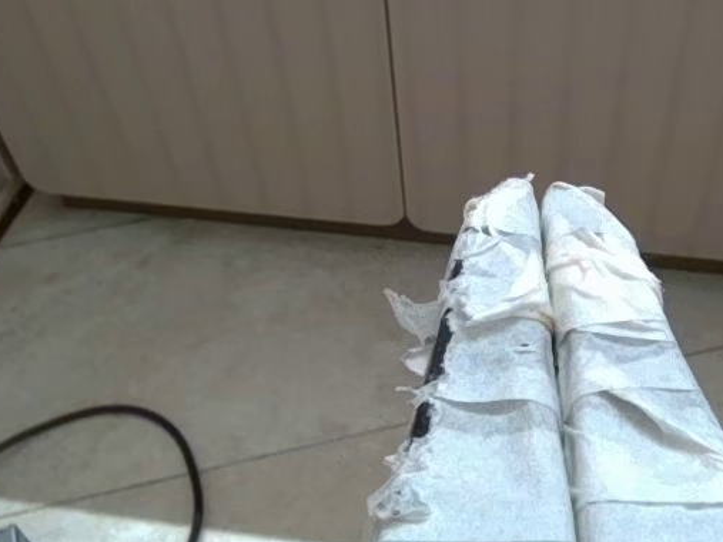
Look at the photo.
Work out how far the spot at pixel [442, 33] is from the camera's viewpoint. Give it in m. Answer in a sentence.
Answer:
The camera is 0.797 metres from the spot at pixel [442, 33].
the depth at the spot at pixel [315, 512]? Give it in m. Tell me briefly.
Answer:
Somewhere near 0.848 metres.
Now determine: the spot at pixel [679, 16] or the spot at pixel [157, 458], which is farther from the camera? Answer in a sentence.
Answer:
The spot at pixel [157, 458] is further away.
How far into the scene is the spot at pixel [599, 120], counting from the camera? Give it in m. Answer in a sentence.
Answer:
It's roughly 0.828 metres from the lens.
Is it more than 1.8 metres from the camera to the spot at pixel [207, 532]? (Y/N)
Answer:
N.
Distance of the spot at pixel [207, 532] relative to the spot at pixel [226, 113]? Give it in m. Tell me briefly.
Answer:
Close to 0.394 metres.
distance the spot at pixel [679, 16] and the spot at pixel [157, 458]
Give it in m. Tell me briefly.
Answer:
0.609 metres
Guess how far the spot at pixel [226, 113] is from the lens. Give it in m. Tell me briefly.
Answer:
0.929 metres, roughly.
